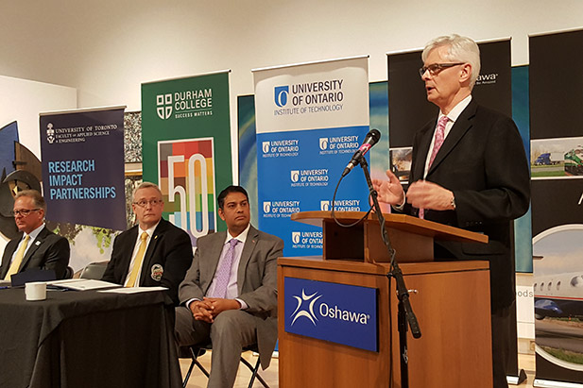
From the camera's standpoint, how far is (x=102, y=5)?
7.73 metres

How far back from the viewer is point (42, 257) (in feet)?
15.7

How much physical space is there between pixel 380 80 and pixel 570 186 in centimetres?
224

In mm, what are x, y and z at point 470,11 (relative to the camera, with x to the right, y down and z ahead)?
(1606, -1640, 5645)

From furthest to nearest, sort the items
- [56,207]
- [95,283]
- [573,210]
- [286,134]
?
[56,207] → [286,134] → [573,210] → [95,283]

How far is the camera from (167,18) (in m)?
7.33

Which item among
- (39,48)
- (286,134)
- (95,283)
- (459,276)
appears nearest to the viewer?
(459,276)

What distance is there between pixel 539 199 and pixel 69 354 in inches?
127

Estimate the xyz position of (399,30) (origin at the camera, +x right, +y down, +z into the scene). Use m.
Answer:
(1.03, -1.56, 5.99)

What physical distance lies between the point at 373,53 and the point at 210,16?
80.6 inches

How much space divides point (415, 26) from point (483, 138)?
12.6ft

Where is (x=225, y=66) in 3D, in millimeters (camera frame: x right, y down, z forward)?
(-728, -1405, 6910)

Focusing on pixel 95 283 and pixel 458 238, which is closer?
pixel 458 238

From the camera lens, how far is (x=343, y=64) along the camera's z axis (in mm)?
4855

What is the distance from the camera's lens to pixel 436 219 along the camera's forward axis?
7.91 feet

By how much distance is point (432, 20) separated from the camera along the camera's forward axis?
19.1 feet

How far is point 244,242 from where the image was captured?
432cm

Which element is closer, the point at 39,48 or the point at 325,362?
the point at 325,362

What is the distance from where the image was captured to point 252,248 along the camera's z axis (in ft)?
13.8

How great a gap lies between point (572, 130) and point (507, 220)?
2.34 metres

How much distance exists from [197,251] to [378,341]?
2.71 meters

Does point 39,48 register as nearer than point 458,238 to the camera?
No

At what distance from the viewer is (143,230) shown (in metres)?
4.61
